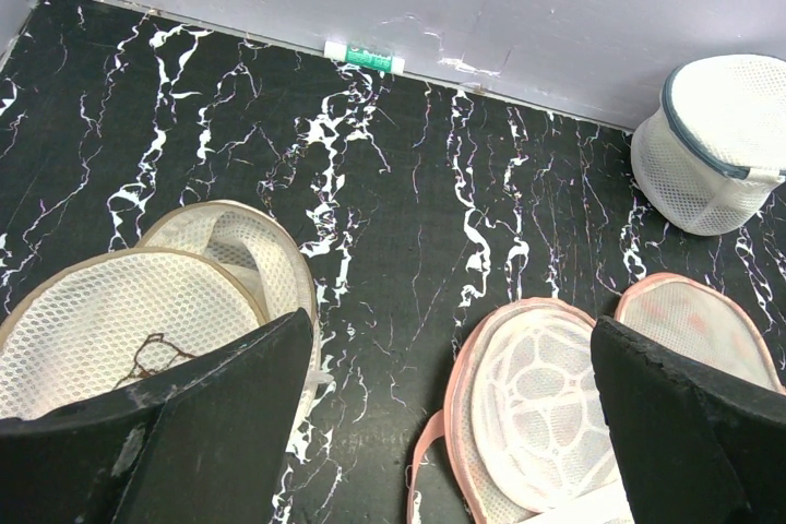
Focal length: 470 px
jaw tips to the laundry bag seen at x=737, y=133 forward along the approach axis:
11.2 in
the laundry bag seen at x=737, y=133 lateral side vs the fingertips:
Right
